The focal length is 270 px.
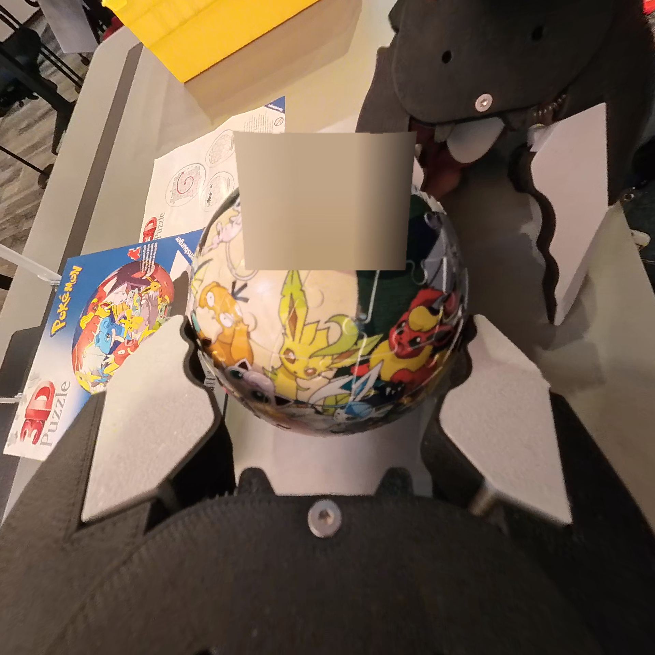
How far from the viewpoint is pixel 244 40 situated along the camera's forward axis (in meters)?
0.370

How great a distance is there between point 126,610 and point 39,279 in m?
0.575

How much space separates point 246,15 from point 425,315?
1.586 ft

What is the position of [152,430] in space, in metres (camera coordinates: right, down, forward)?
(-0.044, 0.026, 0.069)

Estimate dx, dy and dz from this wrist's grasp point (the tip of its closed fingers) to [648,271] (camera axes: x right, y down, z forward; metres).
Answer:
(0.278, -0.038, 0.095)

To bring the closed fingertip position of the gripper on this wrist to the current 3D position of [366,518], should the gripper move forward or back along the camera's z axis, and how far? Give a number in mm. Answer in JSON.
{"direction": "back", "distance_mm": 94}

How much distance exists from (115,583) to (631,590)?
0.266ft

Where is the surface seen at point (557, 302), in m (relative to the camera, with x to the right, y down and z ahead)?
(0.122, -0.013, 0.146)

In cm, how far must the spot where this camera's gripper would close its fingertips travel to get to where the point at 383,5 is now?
37.0

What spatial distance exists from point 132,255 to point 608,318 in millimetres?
357

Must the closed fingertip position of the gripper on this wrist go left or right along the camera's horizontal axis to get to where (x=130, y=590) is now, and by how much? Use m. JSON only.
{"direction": "left", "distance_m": 0.030}

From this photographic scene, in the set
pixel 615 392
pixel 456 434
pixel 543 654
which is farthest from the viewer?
pixel 615 392

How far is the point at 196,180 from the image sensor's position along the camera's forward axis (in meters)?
0.336

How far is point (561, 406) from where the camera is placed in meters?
0.075

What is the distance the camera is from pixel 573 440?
6.6 cm

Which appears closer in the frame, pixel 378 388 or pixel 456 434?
pixel 456 434

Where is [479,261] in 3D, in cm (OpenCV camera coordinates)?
(10.4, -4.5, 18.8)

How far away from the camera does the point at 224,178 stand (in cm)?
31.5

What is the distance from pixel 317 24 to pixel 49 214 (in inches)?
20.36

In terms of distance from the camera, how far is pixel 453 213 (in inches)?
8.03

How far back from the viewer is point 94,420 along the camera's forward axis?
0.071 m

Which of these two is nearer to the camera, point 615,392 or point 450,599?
point 450,599

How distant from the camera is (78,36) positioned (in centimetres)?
238.8

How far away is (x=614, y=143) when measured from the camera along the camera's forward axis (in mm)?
109

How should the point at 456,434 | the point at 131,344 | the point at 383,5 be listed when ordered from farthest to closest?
the point at 383,5, the point at 131,344, the point at 456,434

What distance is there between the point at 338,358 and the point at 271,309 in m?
0.025

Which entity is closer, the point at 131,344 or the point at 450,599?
the point at 450,599
